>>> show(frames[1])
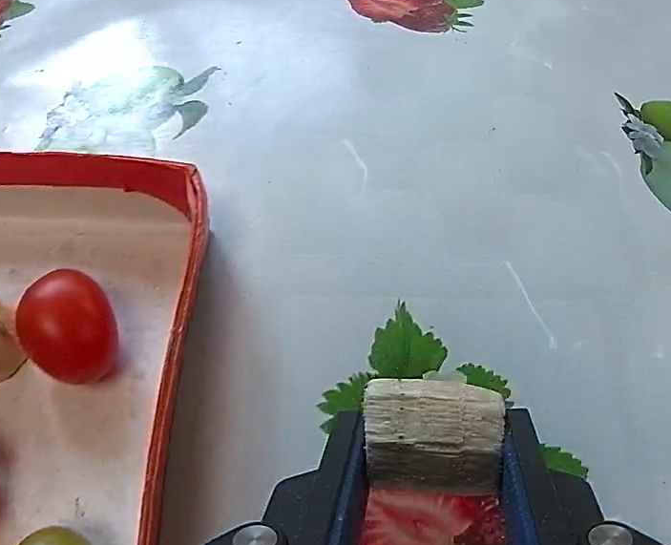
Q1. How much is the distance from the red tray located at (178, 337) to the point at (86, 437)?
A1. Roughly 1.9 in.

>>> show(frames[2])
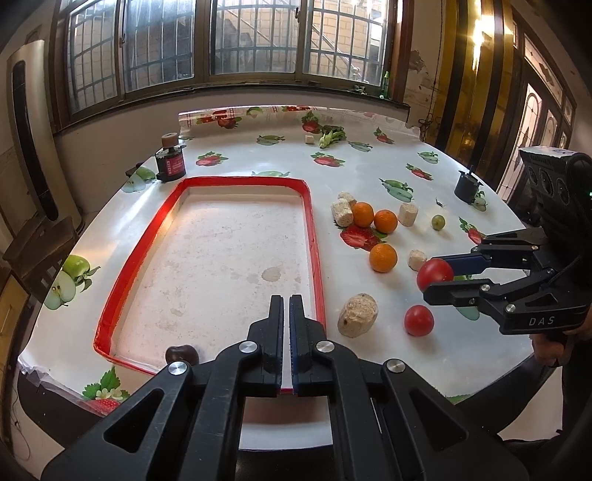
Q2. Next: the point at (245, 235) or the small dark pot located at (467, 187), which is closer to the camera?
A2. The point at (245, 235).

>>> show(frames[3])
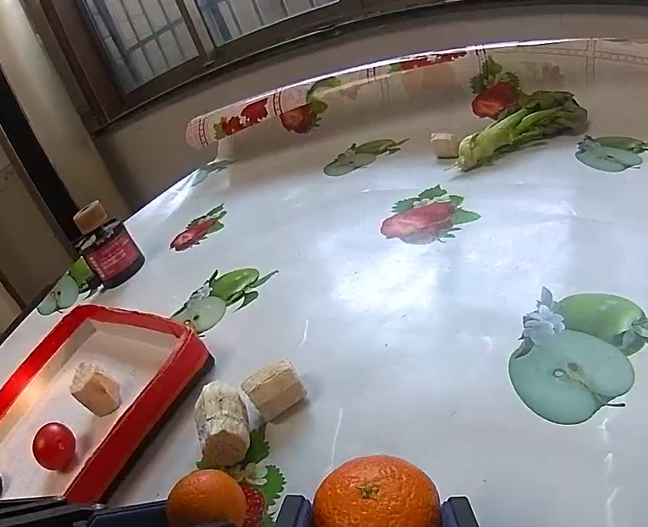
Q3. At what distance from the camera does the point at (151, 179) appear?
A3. Roughly 81.7 in.

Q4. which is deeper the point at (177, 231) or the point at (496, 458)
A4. The point at (177, 231).

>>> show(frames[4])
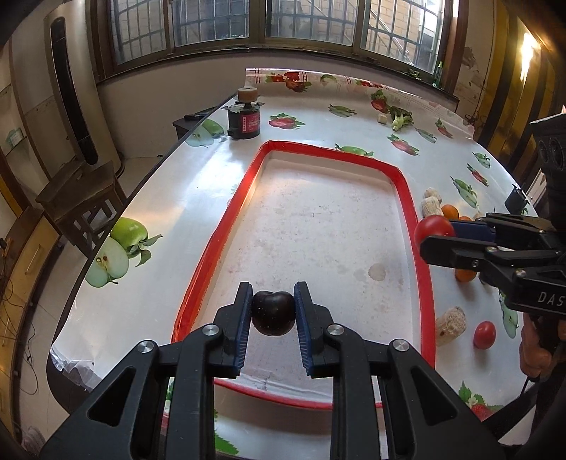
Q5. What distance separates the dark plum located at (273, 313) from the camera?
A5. Roughly 4.4 in.

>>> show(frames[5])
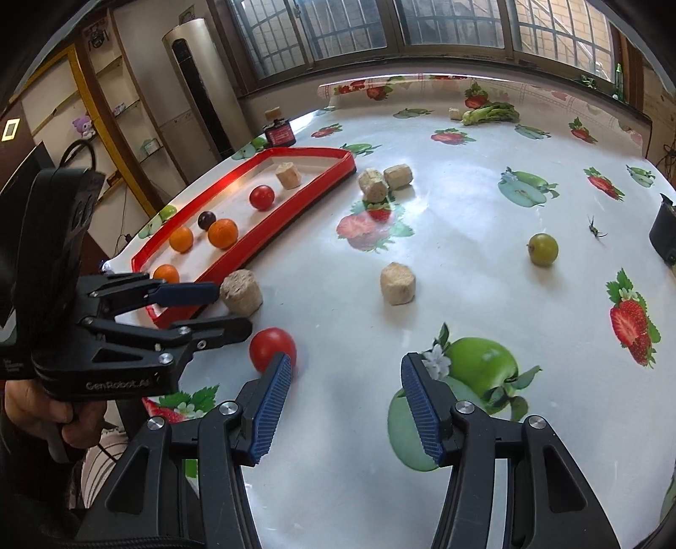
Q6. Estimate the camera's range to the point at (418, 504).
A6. Roughly 3.9 in.

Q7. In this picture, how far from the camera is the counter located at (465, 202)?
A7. Roughly 9.2 in.

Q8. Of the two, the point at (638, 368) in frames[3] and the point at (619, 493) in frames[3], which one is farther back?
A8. The point at (638, 368) in frames[3].

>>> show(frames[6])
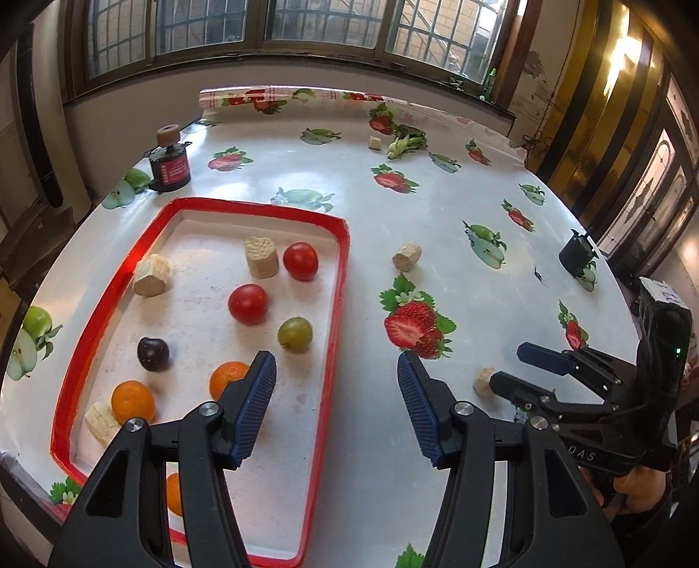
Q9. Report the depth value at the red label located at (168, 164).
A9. Roughly 11.2 in.

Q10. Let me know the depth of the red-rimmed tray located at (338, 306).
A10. Roughly 8.2 in.

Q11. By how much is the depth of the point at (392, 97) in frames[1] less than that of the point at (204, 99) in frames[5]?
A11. 41.7 in.

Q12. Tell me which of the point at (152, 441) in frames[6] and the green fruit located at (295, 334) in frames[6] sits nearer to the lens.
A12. The point at (152, 441) in frames[6].

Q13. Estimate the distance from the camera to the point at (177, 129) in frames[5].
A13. Roughly 59.7 in.

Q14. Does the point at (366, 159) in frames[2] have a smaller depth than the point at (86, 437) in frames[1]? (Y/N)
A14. N.

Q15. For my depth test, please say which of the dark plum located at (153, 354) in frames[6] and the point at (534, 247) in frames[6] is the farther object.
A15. The point at (534, 247) in frames[6].

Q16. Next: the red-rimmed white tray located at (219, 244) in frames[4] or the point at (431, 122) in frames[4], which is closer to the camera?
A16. The red-rimmed white tray located at (219, 244) in frames[4].

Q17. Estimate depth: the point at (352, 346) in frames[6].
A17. Roughly 8.6 in.

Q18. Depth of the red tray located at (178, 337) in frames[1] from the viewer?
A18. Roughly 5.9 in.

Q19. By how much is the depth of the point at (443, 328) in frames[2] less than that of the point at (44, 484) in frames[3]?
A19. 2.4 in.

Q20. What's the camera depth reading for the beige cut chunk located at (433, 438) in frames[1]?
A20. Roughly 4.3 in.

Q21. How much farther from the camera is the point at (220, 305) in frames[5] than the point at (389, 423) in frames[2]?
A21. 6.8 in.

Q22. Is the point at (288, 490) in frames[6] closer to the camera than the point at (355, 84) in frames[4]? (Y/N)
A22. Y.

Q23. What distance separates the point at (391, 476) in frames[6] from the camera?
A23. Roughly 6.1 in.

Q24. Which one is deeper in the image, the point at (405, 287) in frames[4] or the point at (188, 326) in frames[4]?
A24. The point at (405, 287) in frames[4].

